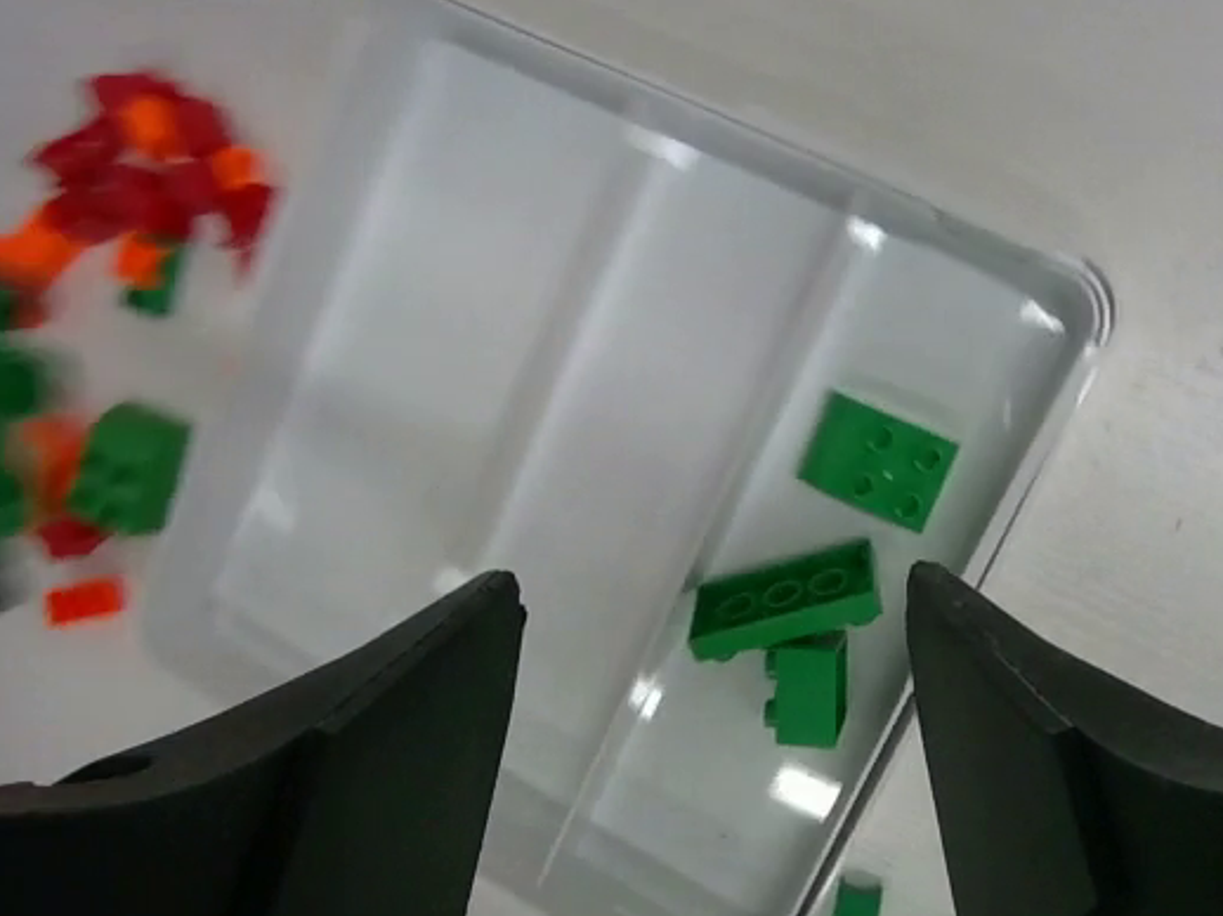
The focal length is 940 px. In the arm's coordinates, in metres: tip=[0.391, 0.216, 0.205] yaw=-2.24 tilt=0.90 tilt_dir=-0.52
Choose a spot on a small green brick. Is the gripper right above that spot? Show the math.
Small green brick: pixel (135, 447)
Spot straight below the gripper: (828, 525)
Gap right in the picture ≈ -0.277 m
Gap up in the picture ≈ 0.033 m
Picture right, in the arm's axes = (cos(yaw), sin(yaw)) = (cos(-2.24), sin(-2.24)) = (-0.620, -0.784)
Picture up, in the arm's axes = (-sin(yaw), cos(yaw)) = (0.784, -0.620)
Move = gap right * picture right + gap up * picture up = -0.277 * (-0.620, -0.784) + 0.033 * (0.784, -0.620) = (0.198, 0.197) m
Goal = tip + move = (0.391, 0.216) + (0.198, 0.197) = (0.589, 0.413) m
Length of the move = sqrt(0.198^2 + 0.197^2) = 0.279 m
Lined up (within 0.02 m)? 0.279 >= 0.02, so no
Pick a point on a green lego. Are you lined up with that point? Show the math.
Green lego: pixel (886, 466)
Spot straight below the gripper: (828, 525)
Gap right in the picture ≈ 0.021 m
Gap up in the picture ≈ 0.020 m
Picture right, in the arm's axes = (cos(yaw), sin(yaw)) = (cos(-2.24), sin(-2.24)) = (-0.620, -0.784)
Picture up, in the arm's axes = (-sin(yaw), cos(yaw)) = (0.784, -0.620)
Move = gap right * picture right + gap up * picture up = 0.021 * (-0.620, -0.784) + 0.020 * (0.784, -0.620) = (0.003, -0.029) m
Goal = tip + move = (0.391, 0.216) + (0.003, -0.029) = (0.394, 0.187) m
Length of the move = sqrt(0.003^2 + (-0.029)^2) = 0.029 m
Lined up (within 0.02 m)? 0.029 >= 0.02, so no
